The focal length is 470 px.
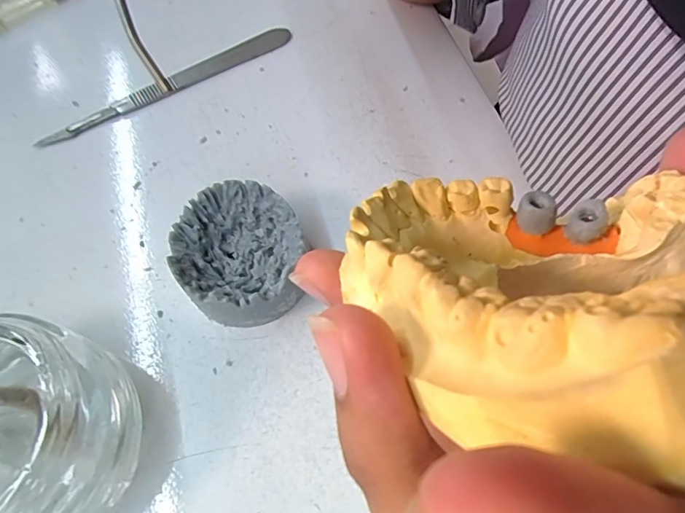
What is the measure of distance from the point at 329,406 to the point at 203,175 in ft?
0.397

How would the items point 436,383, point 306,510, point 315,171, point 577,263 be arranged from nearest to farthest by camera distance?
point 436,383 → point 577,263 → point 306,510 → point 315,171

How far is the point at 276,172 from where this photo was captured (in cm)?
22.3

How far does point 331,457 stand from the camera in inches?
6.60

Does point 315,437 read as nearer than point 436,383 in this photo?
No

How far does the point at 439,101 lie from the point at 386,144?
0.127ft

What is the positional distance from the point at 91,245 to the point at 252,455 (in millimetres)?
116

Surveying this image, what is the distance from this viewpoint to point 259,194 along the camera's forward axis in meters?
0.187

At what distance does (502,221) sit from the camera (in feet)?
0.313

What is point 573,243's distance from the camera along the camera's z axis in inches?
3.70

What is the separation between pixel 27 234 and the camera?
212mm

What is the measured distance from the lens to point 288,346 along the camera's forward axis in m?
0.186

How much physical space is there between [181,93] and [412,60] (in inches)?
4.84

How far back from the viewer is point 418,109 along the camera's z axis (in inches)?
9.40

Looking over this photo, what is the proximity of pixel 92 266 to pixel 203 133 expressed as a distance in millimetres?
82

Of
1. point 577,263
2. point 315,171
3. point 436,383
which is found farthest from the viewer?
point 315,171

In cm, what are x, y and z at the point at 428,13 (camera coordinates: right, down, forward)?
(4.9, -13.9, 27.1)

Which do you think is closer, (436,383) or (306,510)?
(436,383)

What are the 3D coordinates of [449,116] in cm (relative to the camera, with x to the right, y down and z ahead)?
(5.4, -7.0, 23.6)

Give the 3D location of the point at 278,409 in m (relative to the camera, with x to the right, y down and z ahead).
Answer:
(-0.024, 0.057, 0.176)

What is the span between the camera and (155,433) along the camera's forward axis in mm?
173

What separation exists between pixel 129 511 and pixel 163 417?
0.031 m

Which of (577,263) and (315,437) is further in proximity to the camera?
(315,437)
